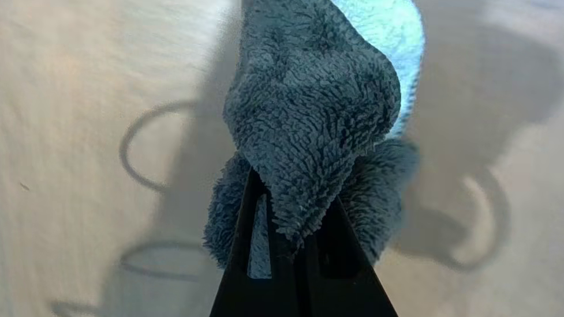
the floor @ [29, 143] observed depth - 28.7 cm
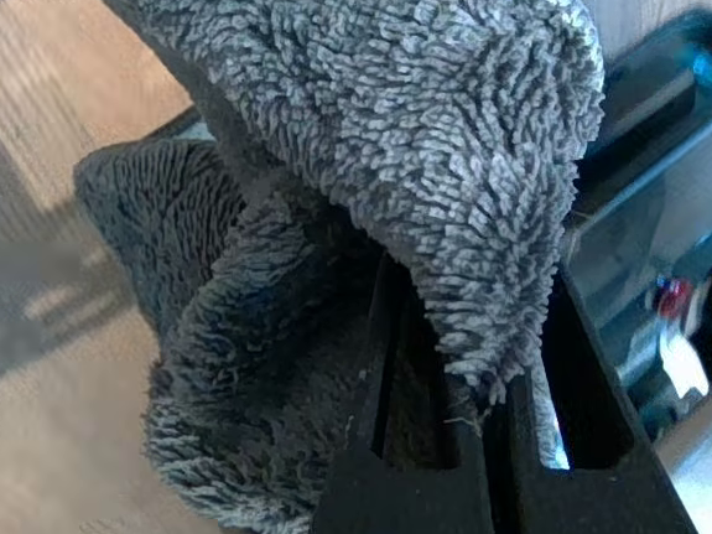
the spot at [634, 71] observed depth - 45.7 cm
